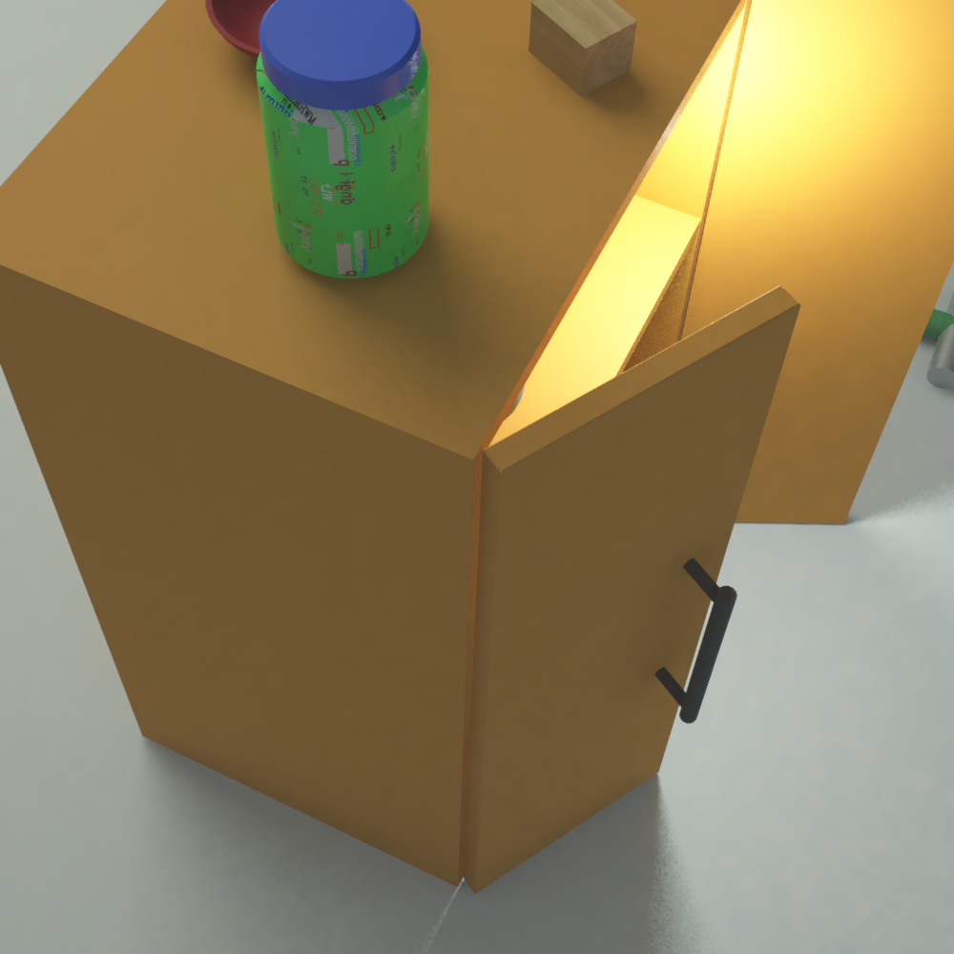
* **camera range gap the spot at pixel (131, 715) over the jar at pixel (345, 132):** 0.54 m
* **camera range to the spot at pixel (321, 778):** 1.04 m
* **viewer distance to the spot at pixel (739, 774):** 1.14 m
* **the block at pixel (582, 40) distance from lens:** 0.74 m
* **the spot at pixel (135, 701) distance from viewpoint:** 1.09 m
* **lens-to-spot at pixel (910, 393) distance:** 1.33 m
